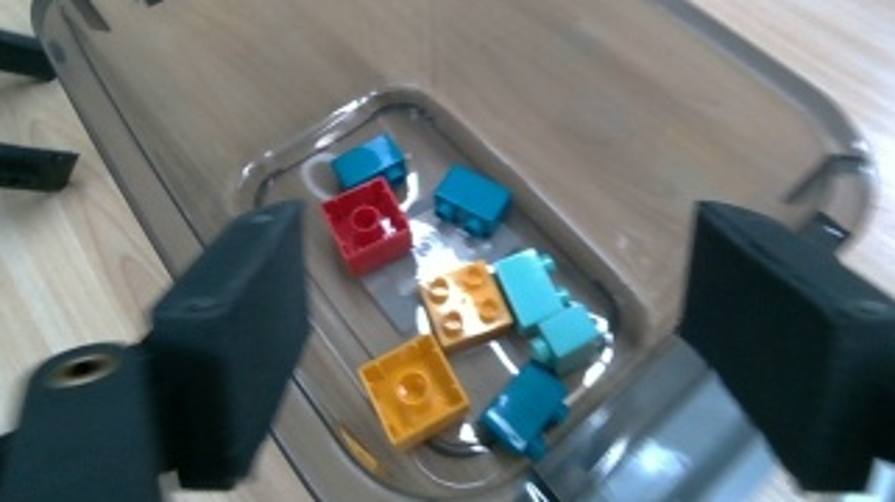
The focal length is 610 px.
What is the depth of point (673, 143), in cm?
21.5
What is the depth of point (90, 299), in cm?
28.1
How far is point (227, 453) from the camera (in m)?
0.072
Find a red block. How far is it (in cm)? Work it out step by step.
Position in the image: (363, 216)
Edge pixels: (351, 191), (386, 261)
Apparent size = sqrt((386 - 351)^2 + (261 - 191)^2) = 78 px
True size ≈ 3.5 cm
Distance from the camera = focal length * true size / apparent size = 610 * 3.5 / 78 = 27.4 cm
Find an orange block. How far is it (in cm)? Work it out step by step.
Position in the image: (414, 389)
Edge pixels: (393, 352), (435, 431)
Apparent size = sqrt((435 - 393)^2 + (431 - 352)^2) = 89 px
True size ≈ 3.3 cm
Distance from the camera = focal length * true size / apparent size = 610 * 3.3 / 89 = 22.6 cm
